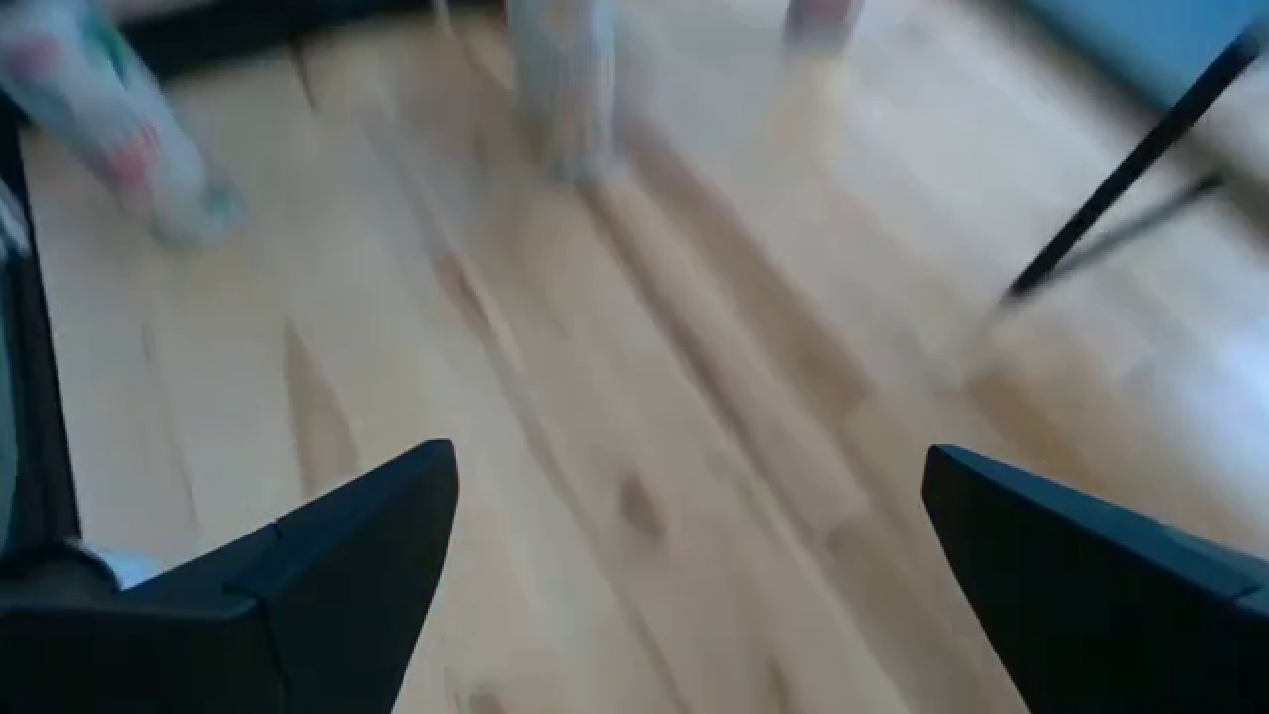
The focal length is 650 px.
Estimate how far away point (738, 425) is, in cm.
36.2
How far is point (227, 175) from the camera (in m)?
0.444
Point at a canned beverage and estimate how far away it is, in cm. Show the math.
Position in the image: (76, 80)
Opposite edges: (75, 151), (155, 83)
Size in pixels = √((155 − 75)² + (151 − 83)²) = 105 px
True size ≈ 5.4 cm
Depth = focal length × true size / size in pixels = 650 × 5.4 / 105 = 33.4 cm
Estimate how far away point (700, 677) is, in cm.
30.3
